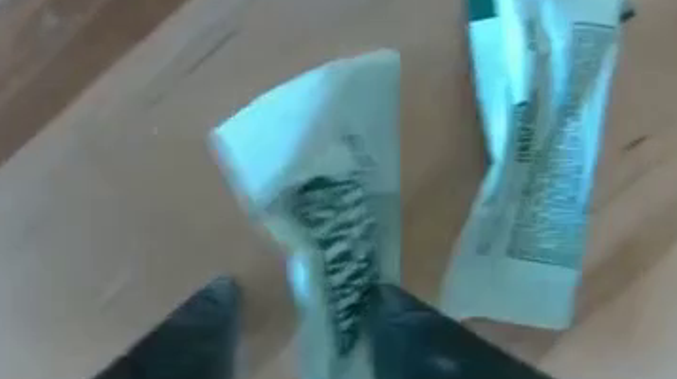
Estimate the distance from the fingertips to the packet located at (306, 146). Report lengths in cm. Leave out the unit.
3.2
